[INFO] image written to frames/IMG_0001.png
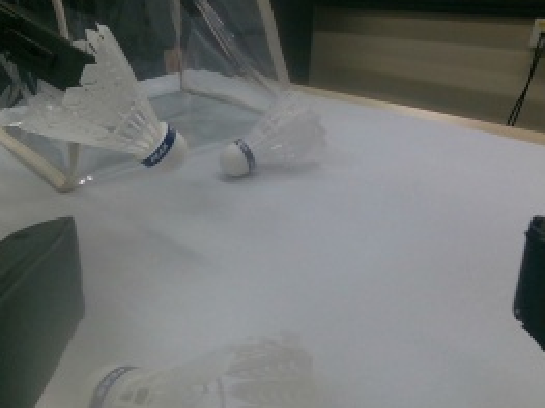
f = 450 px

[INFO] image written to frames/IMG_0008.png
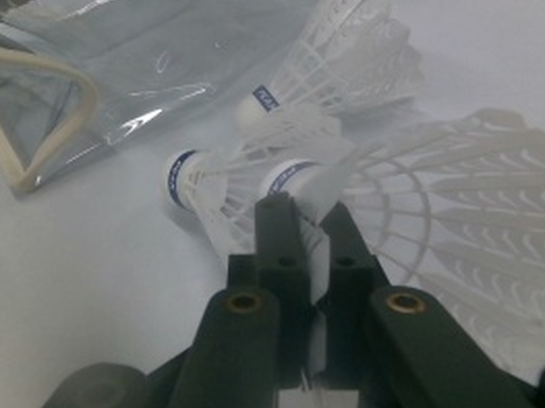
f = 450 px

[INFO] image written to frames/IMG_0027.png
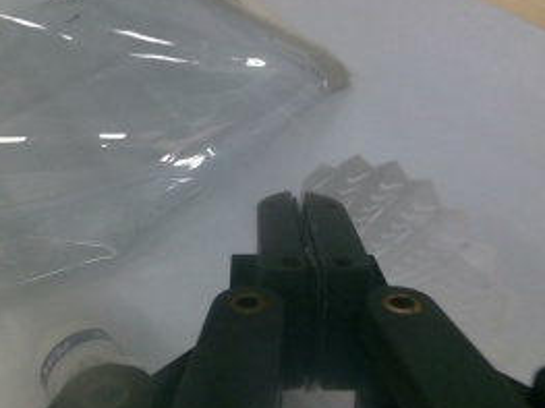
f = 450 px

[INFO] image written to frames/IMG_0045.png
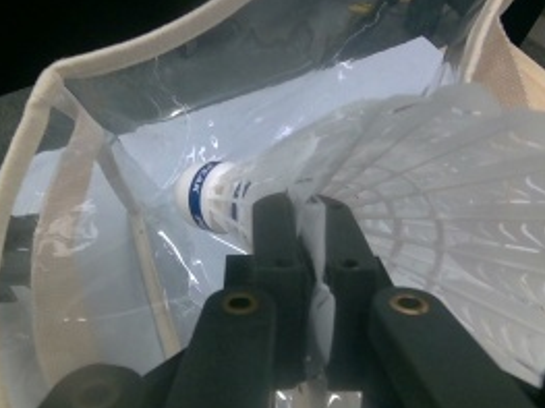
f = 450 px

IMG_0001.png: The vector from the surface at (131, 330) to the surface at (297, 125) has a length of 19.9 cm.
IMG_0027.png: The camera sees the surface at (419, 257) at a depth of 17.2 cm.
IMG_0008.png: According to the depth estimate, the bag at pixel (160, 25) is 32.5 cm from the camera.
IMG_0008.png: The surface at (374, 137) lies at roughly 20.4 cm from the camera.
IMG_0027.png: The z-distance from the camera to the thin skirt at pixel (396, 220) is 18.1 cm.
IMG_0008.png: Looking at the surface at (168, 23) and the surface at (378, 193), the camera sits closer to the surface at (378, 193).
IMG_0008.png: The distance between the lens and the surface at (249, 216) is 14.9 cm.
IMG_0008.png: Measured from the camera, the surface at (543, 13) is 23.6 cm away.
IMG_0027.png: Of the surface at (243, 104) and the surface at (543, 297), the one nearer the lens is the surface at (543, 297).
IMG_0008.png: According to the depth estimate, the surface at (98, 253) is 19.2 cm from the camera.
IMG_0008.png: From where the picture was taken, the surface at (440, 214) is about 13.9 cm away.
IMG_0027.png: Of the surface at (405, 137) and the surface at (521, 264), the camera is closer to the surface at (521, 264).
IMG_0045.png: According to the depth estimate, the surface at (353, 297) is 7.9 cm from the camera.
